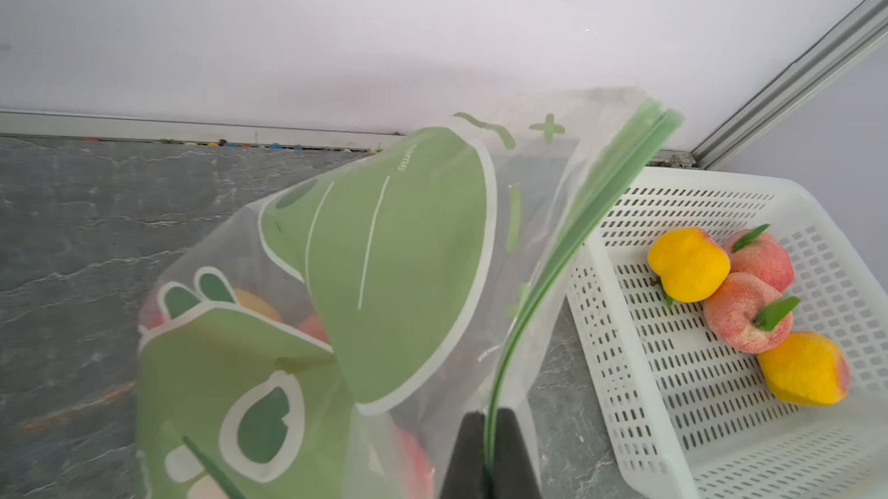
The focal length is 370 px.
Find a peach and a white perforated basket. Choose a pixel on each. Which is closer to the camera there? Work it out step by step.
Peach: at (734, 307), depth: about 36.9 cm
White perforated basket: at (779, 476), depth: about 29.2 cm
Comparison: 29.2 < 36.9
Closer to the camera: white perforated basket
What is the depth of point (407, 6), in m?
0.32
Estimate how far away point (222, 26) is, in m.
0.30
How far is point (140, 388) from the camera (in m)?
0.22
